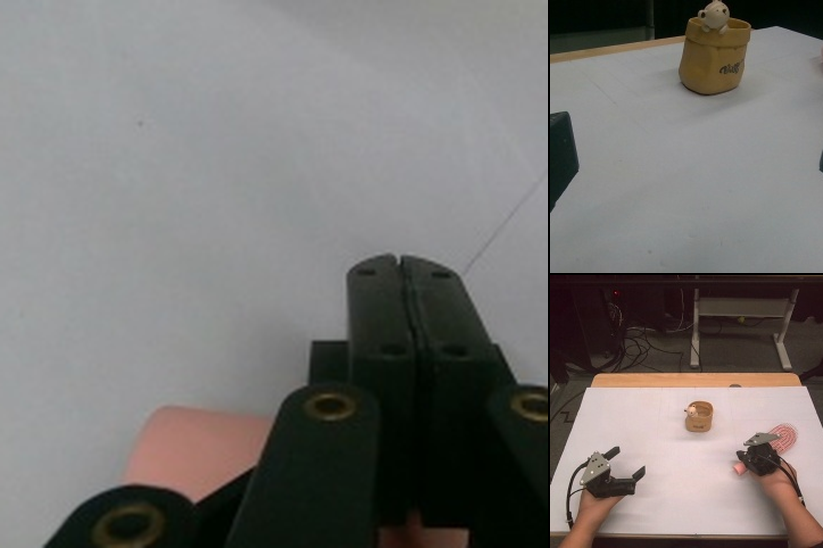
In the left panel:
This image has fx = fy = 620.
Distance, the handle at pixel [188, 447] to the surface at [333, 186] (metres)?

About 0.073 metres.

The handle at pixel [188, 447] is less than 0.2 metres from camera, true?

Yes.

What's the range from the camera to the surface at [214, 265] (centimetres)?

About 13.4 centimetres.

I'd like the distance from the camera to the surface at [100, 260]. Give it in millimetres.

About 137 millimetres.

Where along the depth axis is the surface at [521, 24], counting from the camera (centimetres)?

About 16.3 centimetres.

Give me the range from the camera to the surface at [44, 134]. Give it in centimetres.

About 15.3 centimetres.

